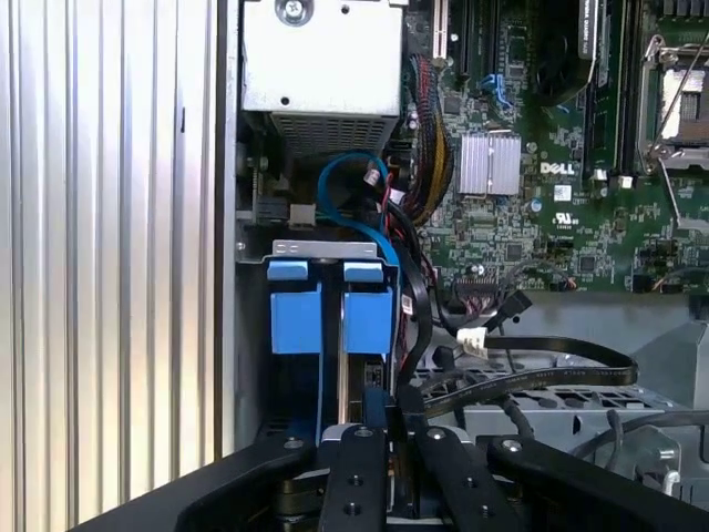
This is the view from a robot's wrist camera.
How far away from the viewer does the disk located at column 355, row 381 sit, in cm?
19.4 centimetres.
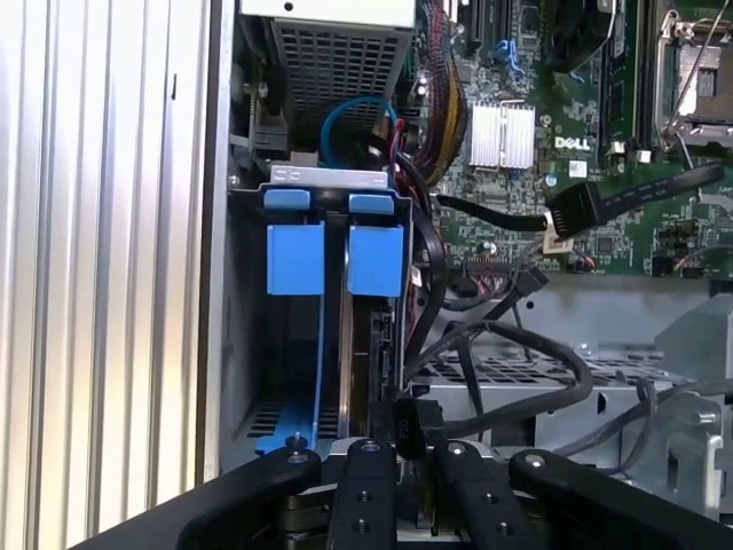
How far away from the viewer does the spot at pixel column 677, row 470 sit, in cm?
19.8 centimetres.
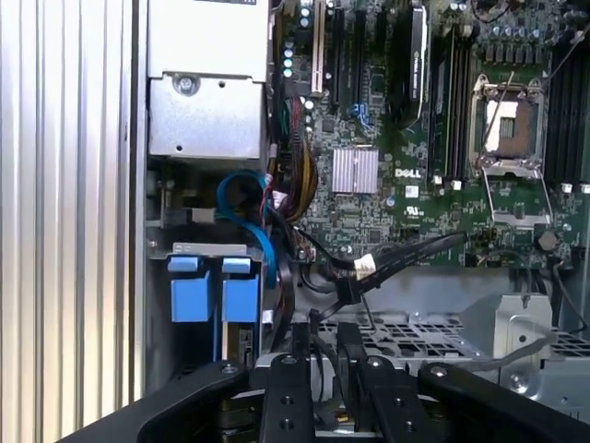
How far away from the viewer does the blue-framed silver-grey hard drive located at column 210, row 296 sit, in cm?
22.7 centimetres.
